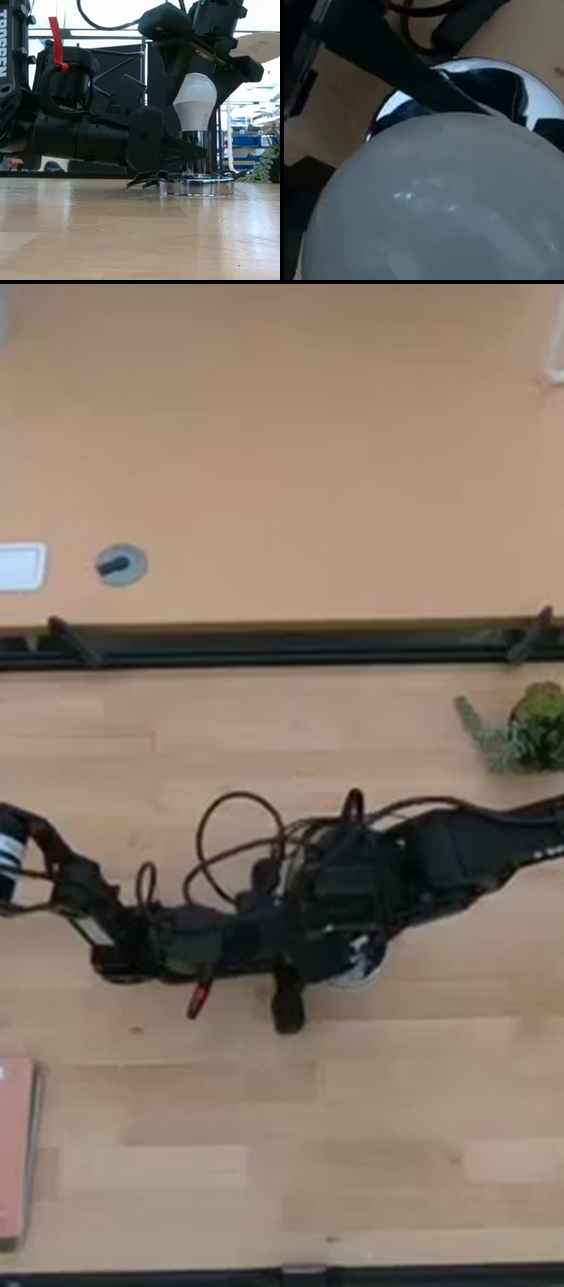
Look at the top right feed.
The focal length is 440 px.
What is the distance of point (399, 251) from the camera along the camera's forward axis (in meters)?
0.077

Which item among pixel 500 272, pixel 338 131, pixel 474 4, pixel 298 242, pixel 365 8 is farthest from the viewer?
pixel 338 131

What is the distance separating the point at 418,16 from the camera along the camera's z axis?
211 mm

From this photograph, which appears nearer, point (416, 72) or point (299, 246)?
point (299, 246)

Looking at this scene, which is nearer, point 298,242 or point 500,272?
point 500,272

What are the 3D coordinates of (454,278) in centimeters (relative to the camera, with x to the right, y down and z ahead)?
(0.5, 2.4, 7.7)

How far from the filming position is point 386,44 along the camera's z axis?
0.498 feet

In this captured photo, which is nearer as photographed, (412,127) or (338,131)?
(412,127)

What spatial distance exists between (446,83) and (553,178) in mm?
86

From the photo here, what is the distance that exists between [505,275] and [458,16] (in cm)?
13.9

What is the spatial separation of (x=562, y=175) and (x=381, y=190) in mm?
33

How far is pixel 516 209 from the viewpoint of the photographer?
0.252ft

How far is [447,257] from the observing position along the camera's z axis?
0.252 ft

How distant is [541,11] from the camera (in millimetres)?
209

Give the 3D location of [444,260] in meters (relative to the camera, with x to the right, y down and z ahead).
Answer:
(0.003, 0.021, 0.077)

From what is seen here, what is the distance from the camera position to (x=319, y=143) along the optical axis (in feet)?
0.744

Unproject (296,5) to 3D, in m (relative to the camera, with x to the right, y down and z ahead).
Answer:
(-0.043, -0.045, 0.144)

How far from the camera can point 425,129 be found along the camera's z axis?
0.269 ft

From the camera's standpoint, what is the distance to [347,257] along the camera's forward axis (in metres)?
0.079

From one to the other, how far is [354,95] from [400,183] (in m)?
0.151

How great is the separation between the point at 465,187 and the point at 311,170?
10.5 centimetres

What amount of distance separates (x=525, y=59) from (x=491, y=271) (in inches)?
6.01

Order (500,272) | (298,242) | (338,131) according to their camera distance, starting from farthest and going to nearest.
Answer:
(338,131) → (298,242) → (500,272)
